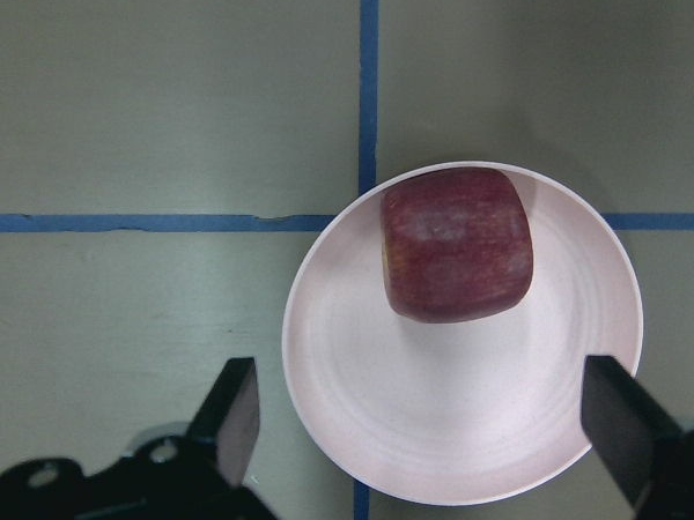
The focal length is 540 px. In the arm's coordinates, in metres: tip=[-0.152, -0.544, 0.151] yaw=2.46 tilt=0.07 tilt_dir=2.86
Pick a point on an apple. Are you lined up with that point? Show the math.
Apple: pixel (458, 260)
Where the gripper would land: (397, 295)
Offset right in the picture ≈ 0.025 m
Offset up in the picture ≈ 0.017 m
Picture right, in the arm's axes = (cos(yaw), sin(yaw)) = (cos(2.46), sin(2.46)) = (-0.777, 0.630)
Picture up, in the arm's axes = (-sin(yaw), cos(yaw)) = (-0.630, -0.777)
Move = offset right × picture right + offset up × picture up = 0.025 × (-0.777, 0.630) + 0.017 × (-0.630, -0.777) = (-0.030, 0.003) m
New position = tip + move = (-0.152, -0.544) + (-0.030, 0.003) = (-0.182, -0.541) m
Distance to move = √((-0.030)² + 0.003²) = 0.030 m
Lined up (within 0.02 m)? 0.030 ≥ 0.02, so no
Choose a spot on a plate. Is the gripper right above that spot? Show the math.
Plate: pixel (435, 413)
Where the gripper would land: (397, 295)
Offset right in the picture ≈ 0.026 m
Offset up in the picture ≈ -0.094 m
Picture right, in the arm's axes = (cos(yaw), sin(yaw)) = (cos(2.46), sin(2.46)) = (-0.777, 0.630)
Picture up, in the arm's axes = (-sin(yaw), cos(yaw)) = (-0.630, -0.777)
Move = offset right × picture right + offset up × picture up = 0.026 × (-0.777, 0.630) + (-0.094) × (-0.630, -0.777) = (0.039, 0.089) m
New position = tip + move = (-0.152, -0.544) + (0.039, 0.089) = (-0.113, -0.455) m
Distance to move = √(0.039² + 0.089²) = 0.097 m
Lined up (within 0.02 m)? 0.097 ≥ 0.02, so no
